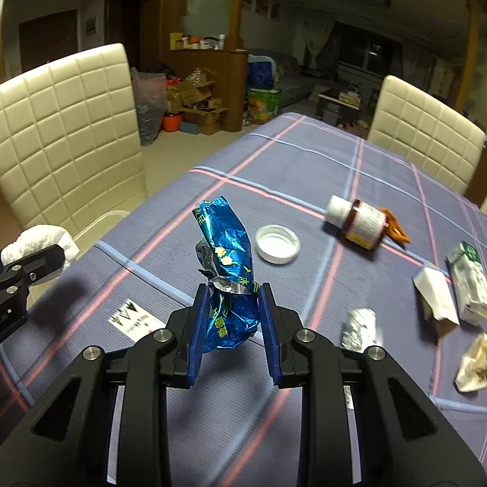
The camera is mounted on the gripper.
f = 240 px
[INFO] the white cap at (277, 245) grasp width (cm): 4.2
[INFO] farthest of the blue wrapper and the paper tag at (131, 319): paper tag
